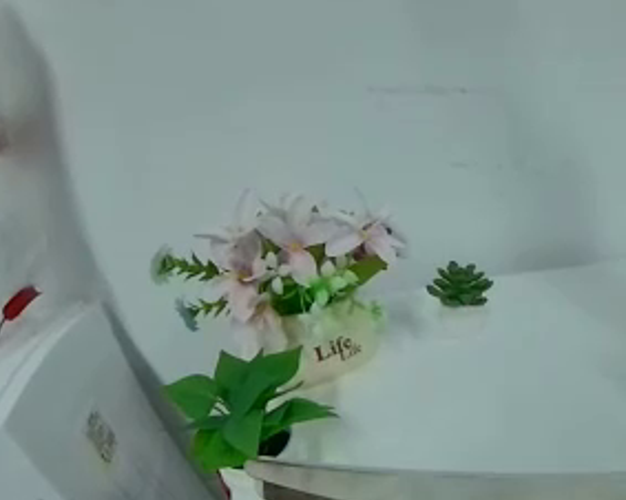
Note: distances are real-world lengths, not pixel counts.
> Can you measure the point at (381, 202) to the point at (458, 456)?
My estimate is 420 millimeters.
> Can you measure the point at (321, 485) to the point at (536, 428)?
My estimate is 211 millimeters.
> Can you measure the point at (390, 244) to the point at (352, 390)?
My estimate is 145 millimeters.
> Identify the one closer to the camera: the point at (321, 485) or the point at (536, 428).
the point at (321, 485)
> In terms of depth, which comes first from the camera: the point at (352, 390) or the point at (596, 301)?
The point at (352, 390) sits closer.
